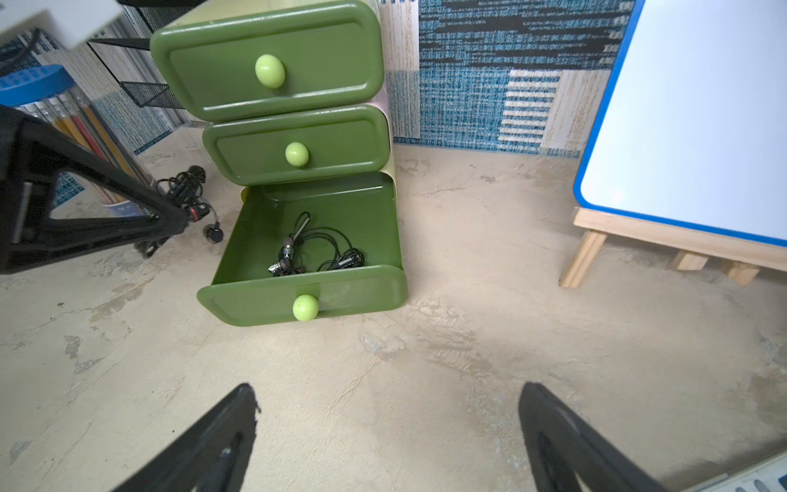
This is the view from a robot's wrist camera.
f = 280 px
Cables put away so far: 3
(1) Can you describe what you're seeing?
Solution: A green set of drawers stands on a pale, worn-looking surface with its bottom drawer pulled open to show a dark cable inside, next to a tub of pencils and a whiteboard on a wooden easel.
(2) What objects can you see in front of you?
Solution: Green drawers, dark cables, a tub of pencils, a whiteboard on an easel
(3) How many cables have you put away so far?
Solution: I've put away 3 cables so far.
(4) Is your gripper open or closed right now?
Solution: It's open
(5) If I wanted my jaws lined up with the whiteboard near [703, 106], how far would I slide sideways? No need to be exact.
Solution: With respect to the gripper tips, the lateral displacement of the whiteboard near [703, 106] is 9 inches right.
